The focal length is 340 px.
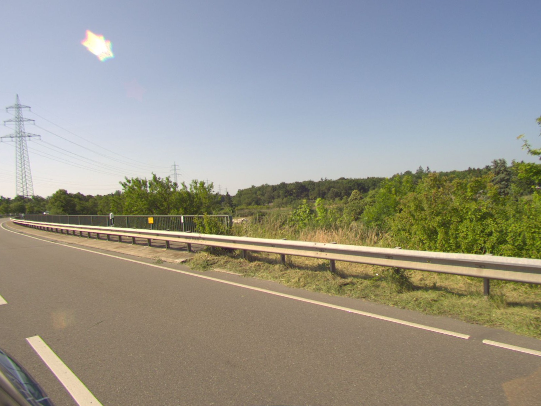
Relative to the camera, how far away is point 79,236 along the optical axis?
19130 mm

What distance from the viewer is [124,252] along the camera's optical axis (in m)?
11.8

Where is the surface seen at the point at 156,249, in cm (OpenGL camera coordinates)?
(-391, -155, -1172)

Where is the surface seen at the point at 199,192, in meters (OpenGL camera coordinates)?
(-6.78, 1.00, -32.60)

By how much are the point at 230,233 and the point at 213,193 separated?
22.9 m

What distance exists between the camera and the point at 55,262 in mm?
10240

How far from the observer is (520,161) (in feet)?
25.6

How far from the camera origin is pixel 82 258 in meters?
10.9

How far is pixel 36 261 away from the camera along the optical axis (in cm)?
1065

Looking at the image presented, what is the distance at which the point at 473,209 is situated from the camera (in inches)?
293

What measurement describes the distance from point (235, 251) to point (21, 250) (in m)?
9.96

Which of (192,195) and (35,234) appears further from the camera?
(192,195)

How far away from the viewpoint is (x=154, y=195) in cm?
3262

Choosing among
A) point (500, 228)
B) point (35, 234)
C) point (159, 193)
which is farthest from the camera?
point (159, 193)

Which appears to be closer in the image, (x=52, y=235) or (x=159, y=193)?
(x=52, y=235)

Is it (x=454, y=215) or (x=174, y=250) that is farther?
(x=174, y=250)

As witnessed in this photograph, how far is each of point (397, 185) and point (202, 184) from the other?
22030 mm

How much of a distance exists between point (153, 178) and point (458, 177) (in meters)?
25.5

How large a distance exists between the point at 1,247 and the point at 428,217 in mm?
17656

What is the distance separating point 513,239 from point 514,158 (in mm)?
2591

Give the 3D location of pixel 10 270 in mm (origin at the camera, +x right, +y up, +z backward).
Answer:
(-6631, -1665, -8874)

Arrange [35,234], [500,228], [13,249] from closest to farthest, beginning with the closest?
[500,228]
[13,249]
[35,234]

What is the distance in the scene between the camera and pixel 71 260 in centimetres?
1057
